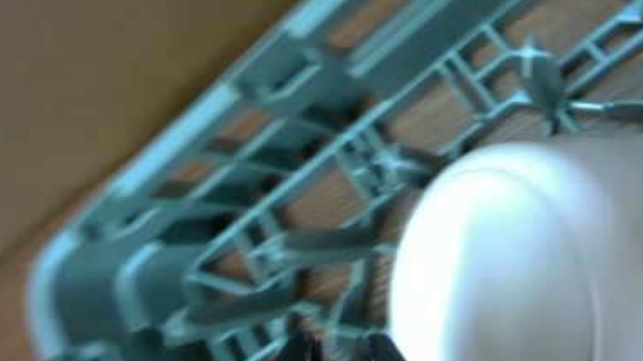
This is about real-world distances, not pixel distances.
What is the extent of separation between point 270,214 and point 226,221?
30mm

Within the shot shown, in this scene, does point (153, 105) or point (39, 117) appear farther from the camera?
point (153, 105)

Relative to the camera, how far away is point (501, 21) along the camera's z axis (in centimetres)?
23.9

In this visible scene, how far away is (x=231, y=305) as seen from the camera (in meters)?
0.282

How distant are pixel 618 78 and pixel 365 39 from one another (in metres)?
0.103

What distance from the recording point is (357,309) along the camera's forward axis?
0.269 meters

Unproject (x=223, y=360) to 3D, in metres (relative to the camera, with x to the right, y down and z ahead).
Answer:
(-0.052, 0.096, 0.299)

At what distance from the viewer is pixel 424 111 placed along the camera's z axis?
259mm

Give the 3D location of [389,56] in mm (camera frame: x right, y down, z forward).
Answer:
(29, -53, 231)

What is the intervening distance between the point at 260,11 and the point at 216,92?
0.294 ft

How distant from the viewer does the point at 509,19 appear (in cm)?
23.9

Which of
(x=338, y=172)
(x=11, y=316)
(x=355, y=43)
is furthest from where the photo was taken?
(x=11, y=316)

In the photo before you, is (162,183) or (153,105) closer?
(162,183)

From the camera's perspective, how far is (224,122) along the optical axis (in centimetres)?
22.4

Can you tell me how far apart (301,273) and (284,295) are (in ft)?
0.046

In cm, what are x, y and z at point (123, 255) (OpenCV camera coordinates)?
(-9.8, 3.7, 27.6)

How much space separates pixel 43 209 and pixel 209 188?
16.7 centimetres

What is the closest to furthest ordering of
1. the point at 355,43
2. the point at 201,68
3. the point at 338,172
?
the point at 355,43 → the point at 338,172 → the point at 201,68

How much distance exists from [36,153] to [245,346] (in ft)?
0.518

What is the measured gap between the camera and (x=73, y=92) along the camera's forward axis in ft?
0.910

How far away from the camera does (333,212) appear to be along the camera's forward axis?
0.913 ft

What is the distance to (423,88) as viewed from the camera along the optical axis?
0.259 m

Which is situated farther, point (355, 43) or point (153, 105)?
point (153, 105)
